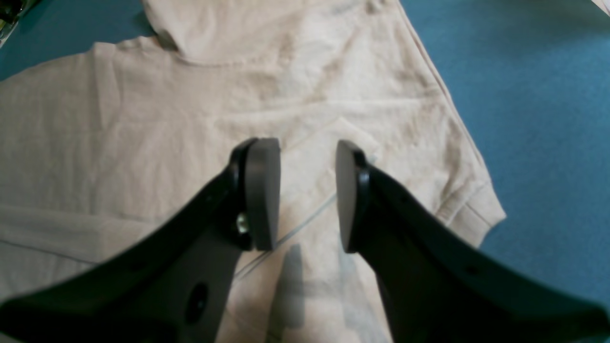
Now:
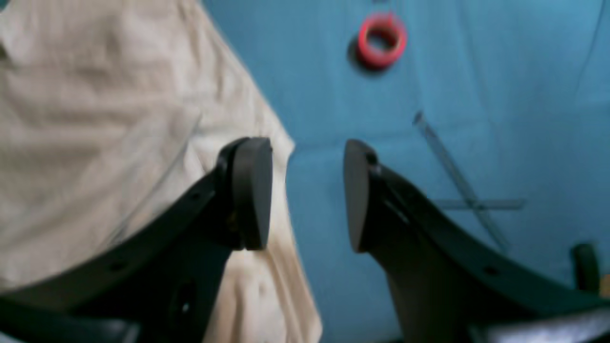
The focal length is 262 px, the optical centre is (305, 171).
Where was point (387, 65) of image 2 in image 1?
out of view
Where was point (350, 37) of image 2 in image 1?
out of view
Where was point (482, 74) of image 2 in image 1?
out of view
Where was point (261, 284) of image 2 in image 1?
out of view
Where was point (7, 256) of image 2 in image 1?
out of view
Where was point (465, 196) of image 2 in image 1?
out of view
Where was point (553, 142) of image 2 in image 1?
out of view
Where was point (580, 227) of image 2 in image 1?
out of view
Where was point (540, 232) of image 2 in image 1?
out of view
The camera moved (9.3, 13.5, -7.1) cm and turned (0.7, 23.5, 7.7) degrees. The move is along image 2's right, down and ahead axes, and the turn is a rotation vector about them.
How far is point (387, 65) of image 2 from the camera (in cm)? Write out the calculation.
In image 1: out of view, so can't triangulate
Estimated depth ≈ 26.6 cm
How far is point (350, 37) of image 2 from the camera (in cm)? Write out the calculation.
In image 1: out of view, so can't triangulate
Estimated depth ≈ 26.8 cm
